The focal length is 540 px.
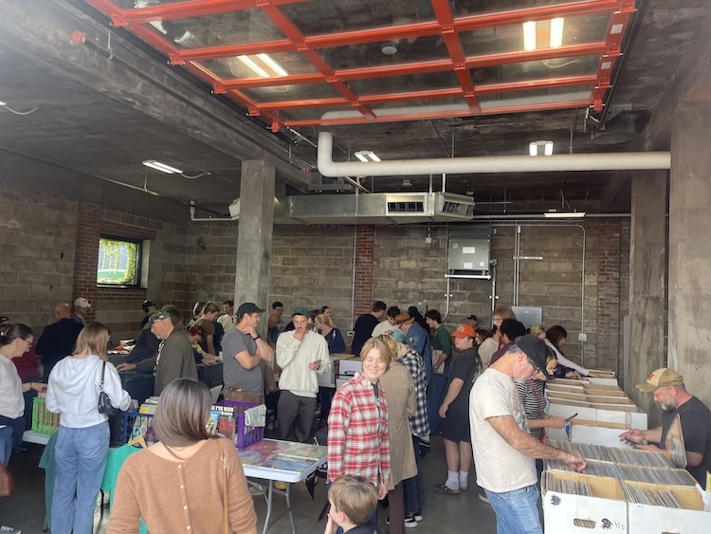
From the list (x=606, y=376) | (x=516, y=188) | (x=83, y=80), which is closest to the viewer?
(x=83, y=80)

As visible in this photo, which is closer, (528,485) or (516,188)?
(528,485)

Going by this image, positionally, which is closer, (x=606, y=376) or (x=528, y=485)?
(x=528, y=485)

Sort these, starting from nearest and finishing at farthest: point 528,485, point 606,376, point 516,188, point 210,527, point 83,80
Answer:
point 210,527 → point 528,485 → point 83,80 → point 606,376 → point 516,188

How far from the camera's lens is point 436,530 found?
13.6ft

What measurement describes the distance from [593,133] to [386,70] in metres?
3.21

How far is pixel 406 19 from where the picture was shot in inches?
147

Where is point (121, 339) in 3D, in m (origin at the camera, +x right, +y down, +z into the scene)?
(-4.65, 1.44, 10.73)

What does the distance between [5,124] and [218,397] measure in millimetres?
4326

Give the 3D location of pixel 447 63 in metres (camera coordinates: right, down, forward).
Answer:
(0.70, -1.55, 4.11)

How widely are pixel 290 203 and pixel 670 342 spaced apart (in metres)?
6.09

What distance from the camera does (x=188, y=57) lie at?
4250 mm

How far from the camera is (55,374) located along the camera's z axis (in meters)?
3.49

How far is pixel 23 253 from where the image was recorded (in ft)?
28.3

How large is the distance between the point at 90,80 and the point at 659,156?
5256 mm

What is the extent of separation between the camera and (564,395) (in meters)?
4.71

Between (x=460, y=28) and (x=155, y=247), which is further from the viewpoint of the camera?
(x=155, y=247)

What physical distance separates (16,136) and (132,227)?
3926 mm

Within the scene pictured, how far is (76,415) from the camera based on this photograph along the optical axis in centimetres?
345

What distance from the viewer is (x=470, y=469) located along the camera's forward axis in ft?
19.2

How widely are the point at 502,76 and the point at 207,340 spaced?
18.3 feet

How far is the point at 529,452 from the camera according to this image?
253 cm

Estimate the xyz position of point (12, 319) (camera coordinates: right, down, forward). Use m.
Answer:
(-5.35, 0.82, 8.40)
